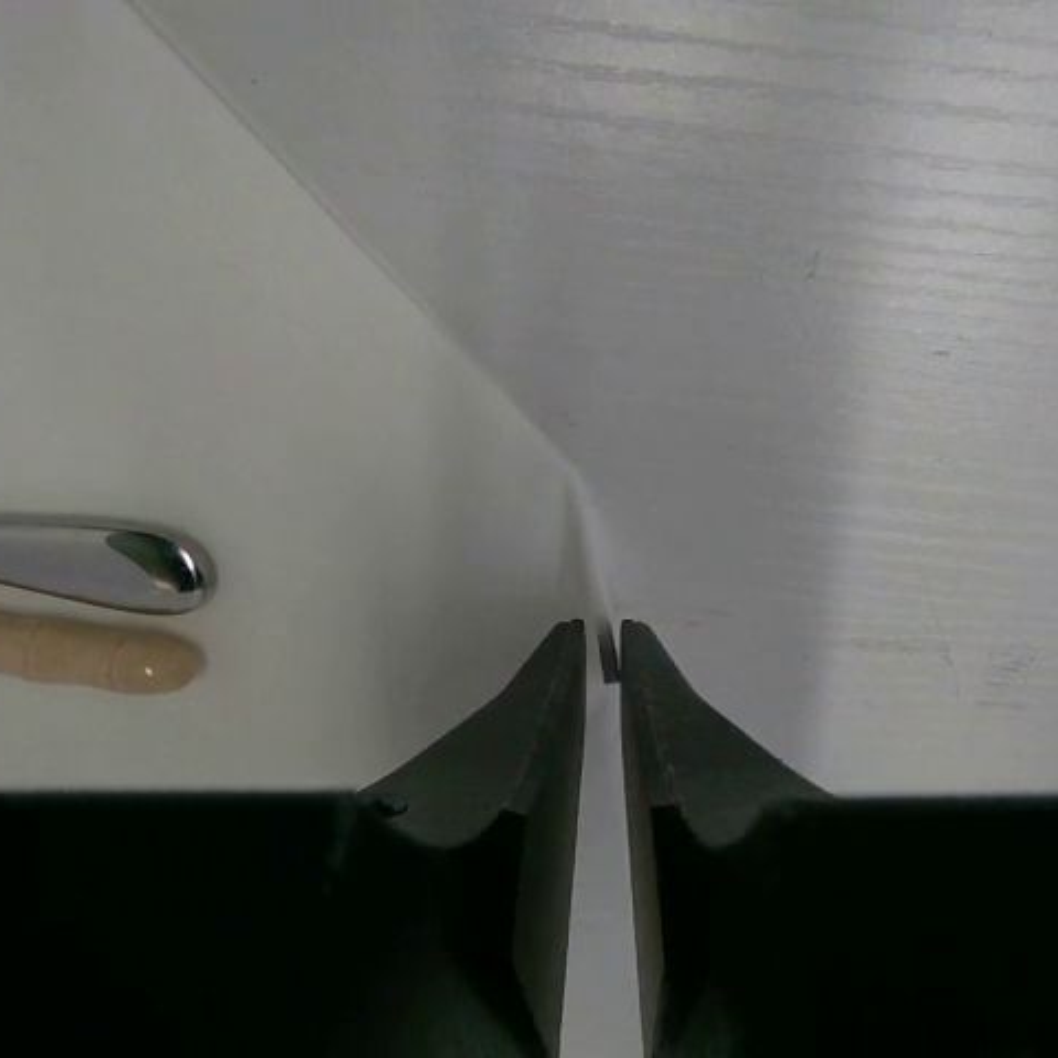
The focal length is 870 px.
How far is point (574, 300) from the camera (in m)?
0.152
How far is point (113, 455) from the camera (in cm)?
16.0
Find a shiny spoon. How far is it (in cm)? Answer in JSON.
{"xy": [87, 560], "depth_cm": 16.3}
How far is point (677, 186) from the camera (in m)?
0.144
